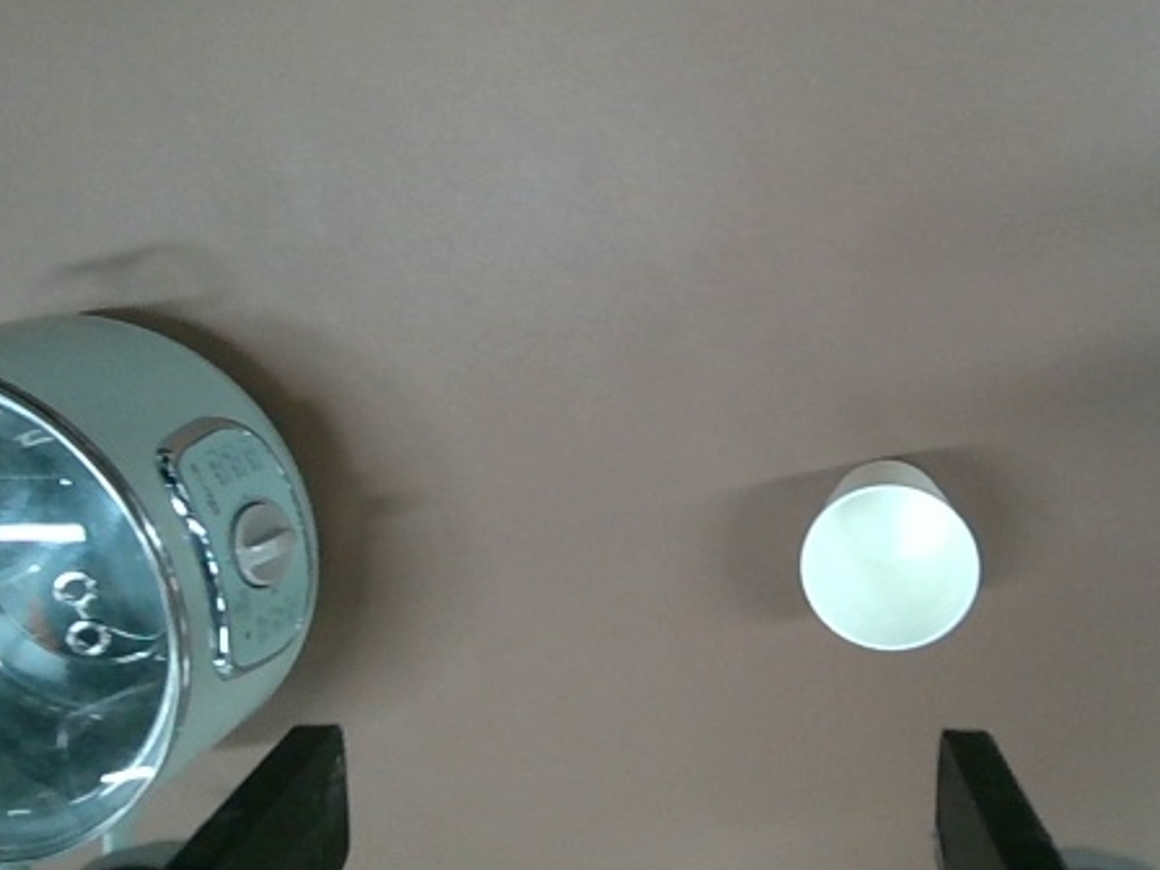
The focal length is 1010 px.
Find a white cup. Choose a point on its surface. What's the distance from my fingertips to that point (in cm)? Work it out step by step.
Where the fingertips would meet: pixel (641, 784), depth ≈ 16.4 cm
White cup: pixel (889, 560), depth ≈ 44.6 cm
Ahead = object depth - fingertip depth = 44.6 - 16.4 = 28.2 cm
Right of the fingertips ≈ 9.2 cm
Down from the fingertips ≈ 0.7 cm
Straight-line distance = √(ahead² + right² + down²) = √(28.2² + 9.2² + 0.7²) = 29.7 cm
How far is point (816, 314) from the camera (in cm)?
50.6
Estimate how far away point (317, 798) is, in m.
0.141
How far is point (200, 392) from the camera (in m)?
0.495
